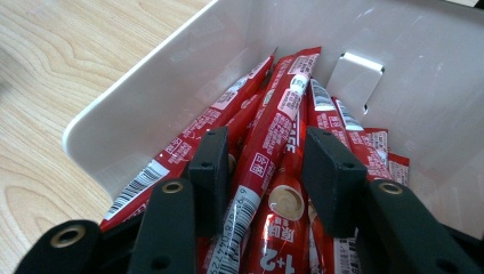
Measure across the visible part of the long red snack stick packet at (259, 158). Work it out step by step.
True span ≈ 1.2 cm
Edge pixels: (243, 152), (275, 164)
Span in pixels = √((275 − 243)² + (164 − 152)²) = 34 px
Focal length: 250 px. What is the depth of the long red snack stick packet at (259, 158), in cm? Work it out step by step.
Depth = focal length × true span ÷ span in pixels = 250 × 1.2 ÷ 34 = 8.8 cm
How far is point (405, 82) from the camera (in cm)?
13.6
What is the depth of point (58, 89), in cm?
24.0
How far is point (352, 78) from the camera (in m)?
0.148
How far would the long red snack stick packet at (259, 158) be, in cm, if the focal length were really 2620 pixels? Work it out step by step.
Depth = focal length × true span ÷ span in pixels = 2620 × 1.2 ÷ 34 = 92.5 cm
